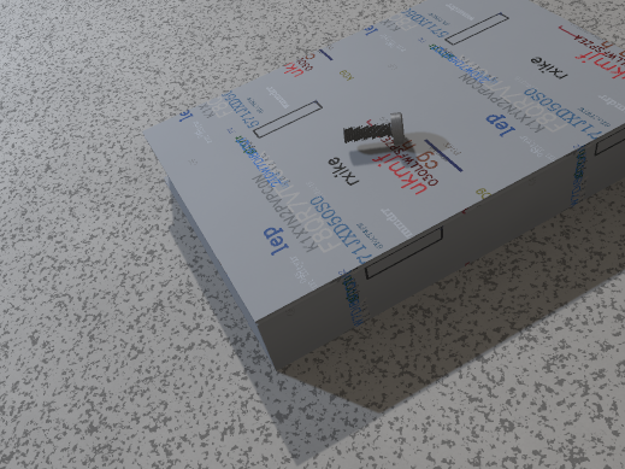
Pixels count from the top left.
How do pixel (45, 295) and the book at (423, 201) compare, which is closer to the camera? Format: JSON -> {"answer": "book at (423, 201)"}
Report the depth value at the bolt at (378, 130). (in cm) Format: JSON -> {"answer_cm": 23.8}
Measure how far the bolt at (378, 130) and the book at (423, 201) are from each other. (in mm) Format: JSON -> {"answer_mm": 35}
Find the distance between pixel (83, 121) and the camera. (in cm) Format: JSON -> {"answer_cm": 34.3}
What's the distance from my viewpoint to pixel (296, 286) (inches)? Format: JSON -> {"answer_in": 8.1}
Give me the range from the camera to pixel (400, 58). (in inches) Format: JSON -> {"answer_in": 11.0}
